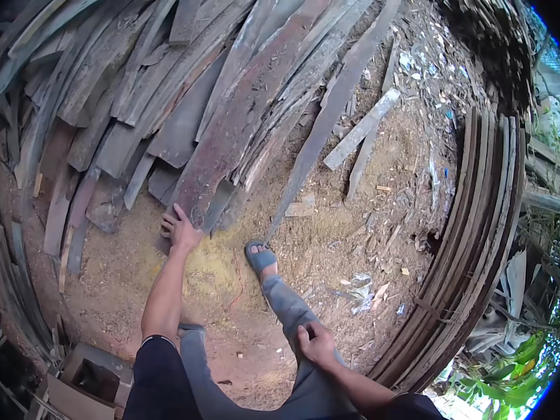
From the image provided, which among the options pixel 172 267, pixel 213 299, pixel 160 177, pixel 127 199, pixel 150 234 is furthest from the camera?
pixel 213 299

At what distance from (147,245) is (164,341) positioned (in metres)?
0.631

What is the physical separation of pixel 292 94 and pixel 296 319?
0.735 meters

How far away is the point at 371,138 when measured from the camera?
0.918 meters

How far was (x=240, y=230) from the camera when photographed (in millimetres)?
903

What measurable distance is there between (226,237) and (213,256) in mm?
108

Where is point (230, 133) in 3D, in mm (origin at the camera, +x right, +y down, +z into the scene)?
(-147, -230, 602)

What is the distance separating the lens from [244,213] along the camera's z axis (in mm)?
881

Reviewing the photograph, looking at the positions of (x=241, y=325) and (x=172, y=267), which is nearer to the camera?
(x=172, y=267)

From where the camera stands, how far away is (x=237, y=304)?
95.6 cm

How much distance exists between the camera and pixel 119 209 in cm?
64.7

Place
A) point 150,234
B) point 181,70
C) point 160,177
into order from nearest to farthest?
point 181,70, point 160,177, point 150,234

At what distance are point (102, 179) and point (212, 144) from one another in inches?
17.40

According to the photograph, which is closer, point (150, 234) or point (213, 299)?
point (150, 234)

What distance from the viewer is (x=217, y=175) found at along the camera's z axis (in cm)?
60.4

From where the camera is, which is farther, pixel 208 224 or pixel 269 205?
pixel 269 205

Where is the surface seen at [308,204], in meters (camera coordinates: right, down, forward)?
(0.126, -0.025, 0.937)

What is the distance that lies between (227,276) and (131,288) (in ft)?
1.610

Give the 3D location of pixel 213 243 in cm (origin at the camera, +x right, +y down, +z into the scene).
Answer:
(-27.8, 14.3, 87.1)

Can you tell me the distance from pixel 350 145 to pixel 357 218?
0.360 m

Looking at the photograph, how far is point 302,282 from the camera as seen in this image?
99.0 centimetres

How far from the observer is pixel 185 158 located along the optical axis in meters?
0.637

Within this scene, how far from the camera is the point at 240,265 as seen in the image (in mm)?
921
